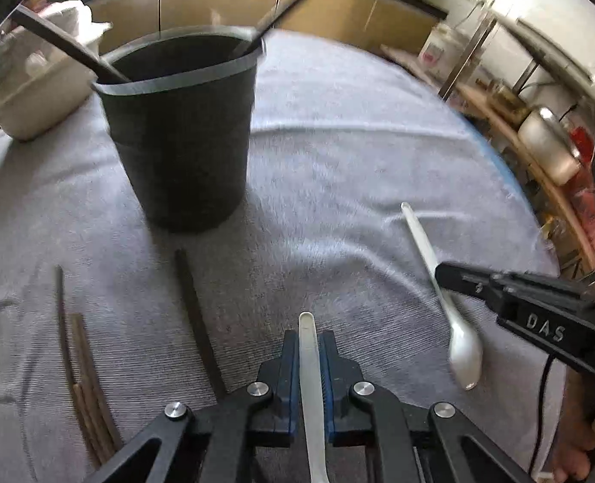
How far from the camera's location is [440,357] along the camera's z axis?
152mm

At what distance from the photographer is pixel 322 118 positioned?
0.823 ft

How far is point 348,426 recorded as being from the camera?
5.7cm

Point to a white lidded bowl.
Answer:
(35,97)

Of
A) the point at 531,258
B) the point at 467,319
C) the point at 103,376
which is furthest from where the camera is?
the point at 531,258

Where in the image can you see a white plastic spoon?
(312, 388)

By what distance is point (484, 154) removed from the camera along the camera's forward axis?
313mm

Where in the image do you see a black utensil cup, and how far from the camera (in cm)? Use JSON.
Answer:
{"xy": [181, 148], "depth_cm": 10.6}

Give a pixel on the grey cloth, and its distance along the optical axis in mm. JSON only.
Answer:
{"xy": [348, 157], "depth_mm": 227}

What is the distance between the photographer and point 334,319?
0.502ft

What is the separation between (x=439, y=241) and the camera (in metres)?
0.202

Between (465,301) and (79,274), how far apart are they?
289 millimetres

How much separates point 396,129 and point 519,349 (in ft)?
0.887

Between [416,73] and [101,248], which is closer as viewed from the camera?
[101,248]

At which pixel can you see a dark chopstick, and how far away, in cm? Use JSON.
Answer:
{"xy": [198, 320], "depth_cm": 13.7}

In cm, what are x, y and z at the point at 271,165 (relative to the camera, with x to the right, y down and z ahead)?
(-2.1, -6.1, 20.3)

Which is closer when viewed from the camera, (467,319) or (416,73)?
(467,319)

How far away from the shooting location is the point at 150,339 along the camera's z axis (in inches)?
4.93

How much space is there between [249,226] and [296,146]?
0.301 ft

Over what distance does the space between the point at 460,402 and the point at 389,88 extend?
40.2 centimetres

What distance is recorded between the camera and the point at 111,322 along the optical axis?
12.4cm

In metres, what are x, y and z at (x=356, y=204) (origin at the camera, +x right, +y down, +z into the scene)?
(0.045, -0.029, 0.200)
